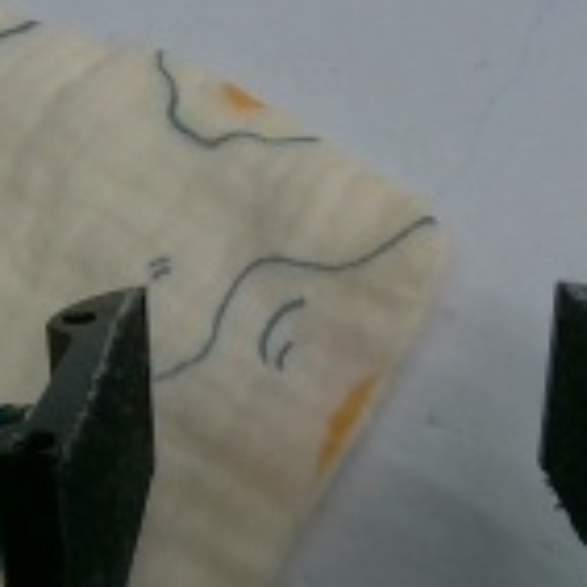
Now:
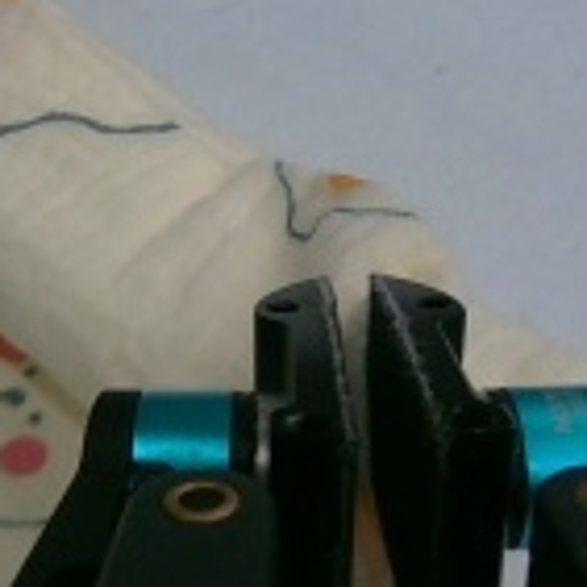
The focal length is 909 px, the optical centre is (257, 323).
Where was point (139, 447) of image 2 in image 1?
on the gripper
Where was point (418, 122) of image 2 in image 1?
out of view
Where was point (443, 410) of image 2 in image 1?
on the gripper
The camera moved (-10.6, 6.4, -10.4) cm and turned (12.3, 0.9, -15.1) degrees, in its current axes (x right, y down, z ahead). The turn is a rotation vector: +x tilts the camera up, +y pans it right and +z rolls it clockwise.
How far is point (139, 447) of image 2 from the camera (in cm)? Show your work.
Same point in image 1: it moves with the camera, so can't triangulate
Estimated depth ~ 7.7 cm
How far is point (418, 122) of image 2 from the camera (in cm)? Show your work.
Same point in image 1: out of view, so can't triangulate
Estimated depth ~ 22.8 cm
